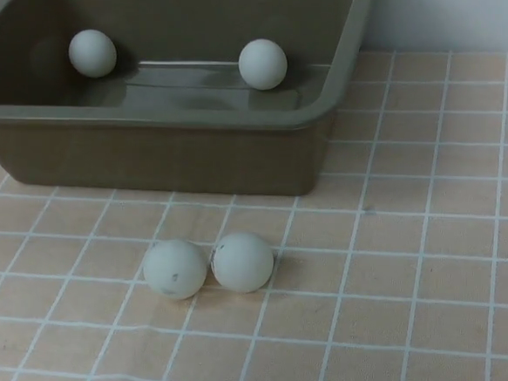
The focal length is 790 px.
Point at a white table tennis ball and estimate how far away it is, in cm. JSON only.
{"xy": [242, 251], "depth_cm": 49.8}
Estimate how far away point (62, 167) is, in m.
0.59
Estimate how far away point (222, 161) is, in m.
0.55
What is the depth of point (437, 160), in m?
0.58
